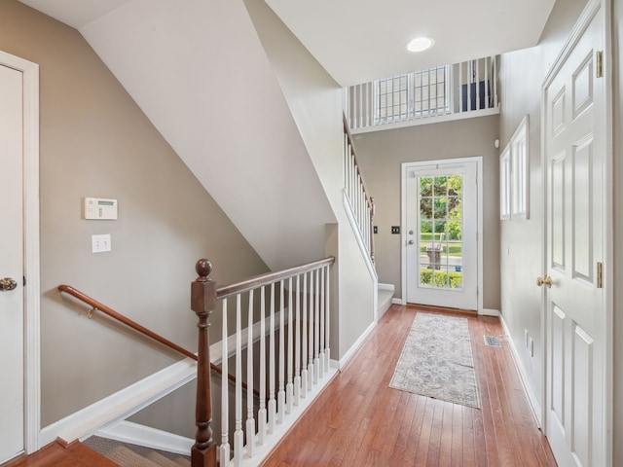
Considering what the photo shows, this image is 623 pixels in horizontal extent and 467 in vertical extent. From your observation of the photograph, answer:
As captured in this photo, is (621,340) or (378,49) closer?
(621,340)

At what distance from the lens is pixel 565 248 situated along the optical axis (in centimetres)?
147

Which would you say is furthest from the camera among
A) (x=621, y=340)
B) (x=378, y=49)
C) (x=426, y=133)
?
(x=426, y=133)

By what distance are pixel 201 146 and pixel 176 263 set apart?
0.94 metres

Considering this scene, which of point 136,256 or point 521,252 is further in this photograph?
point 521,252

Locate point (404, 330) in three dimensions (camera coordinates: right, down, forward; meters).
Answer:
(1.09, 1.14, 3.51)

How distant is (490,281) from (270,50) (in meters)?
3.92

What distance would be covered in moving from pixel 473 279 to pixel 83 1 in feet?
15.3

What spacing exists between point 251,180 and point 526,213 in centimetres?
209

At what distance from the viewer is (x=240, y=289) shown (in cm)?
155

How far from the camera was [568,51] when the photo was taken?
1.41 meters

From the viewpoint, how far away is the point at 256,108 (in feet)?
5.94

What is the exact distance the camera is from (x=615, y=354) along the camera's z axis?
40.0 inches

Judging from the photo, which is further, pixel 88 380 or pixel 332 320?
pixel 332 320

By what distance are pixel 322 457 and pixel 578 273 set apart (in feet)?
5.17

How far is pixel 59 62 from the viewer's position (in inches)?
67.4

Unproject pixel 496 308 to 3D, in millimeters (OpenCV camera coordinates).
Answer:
(2472, 1006, 3992)

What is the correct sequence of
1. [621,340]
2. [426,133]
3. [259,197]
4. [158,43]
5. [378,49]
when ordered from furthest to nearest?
[426,133]
[259,197]
[378,49]
[158,43]
[621,340]

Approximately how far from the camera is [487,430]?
1.84 m

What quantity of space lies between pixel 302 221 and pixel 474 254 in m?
2.78

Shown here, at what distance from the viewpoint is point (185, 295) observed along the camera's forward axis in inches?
97.7

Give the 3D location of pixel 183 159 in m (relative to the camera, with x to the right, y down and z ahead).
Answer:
(-1.02, -0.59, 2.38)

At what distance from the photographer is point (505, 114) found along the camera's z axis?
3.33 meters
